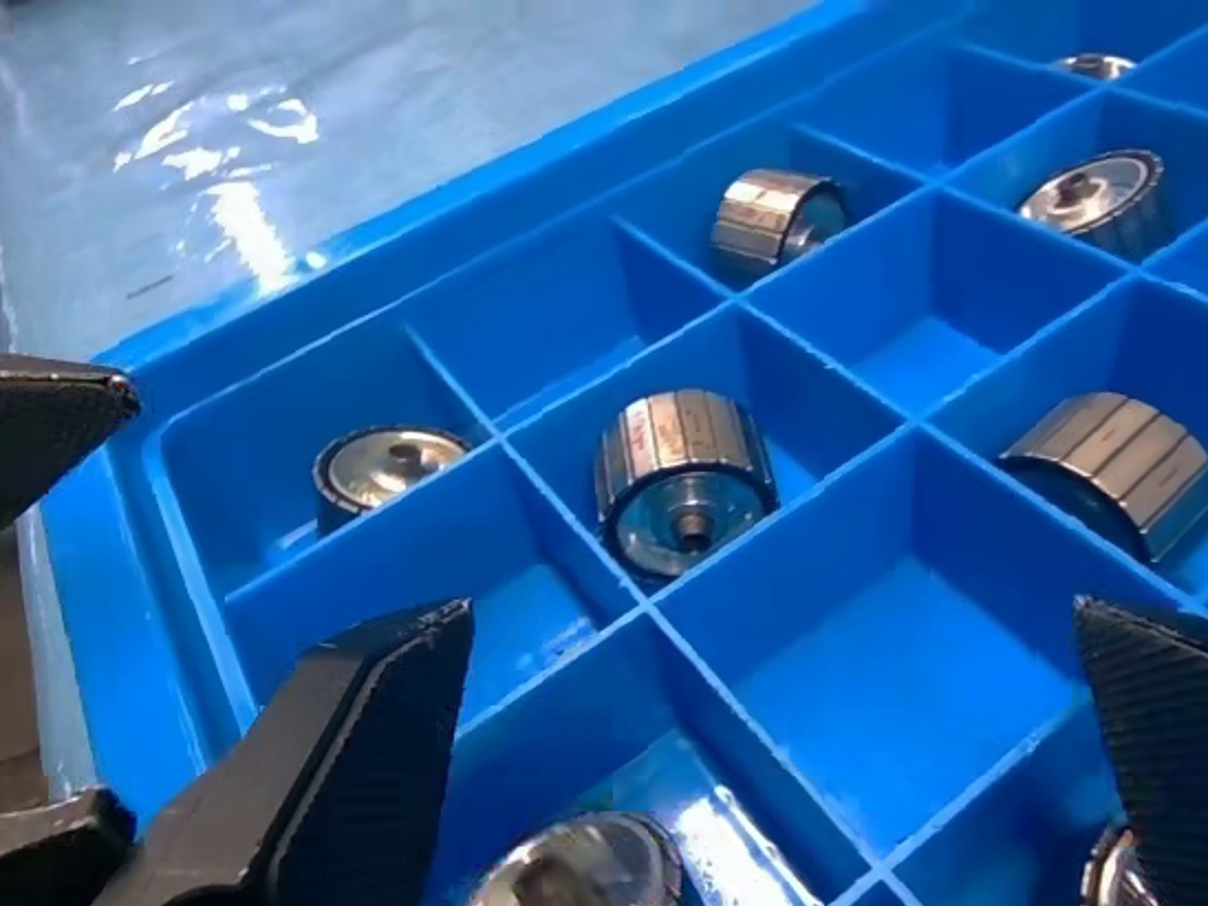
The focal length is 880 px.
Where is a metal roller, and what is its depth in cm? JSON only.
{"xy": [1107, 457], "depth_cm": 14.0}
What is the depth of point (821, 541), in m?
0.150
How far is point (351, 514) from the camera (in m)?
0.164
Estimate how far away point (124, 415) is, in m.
0.154
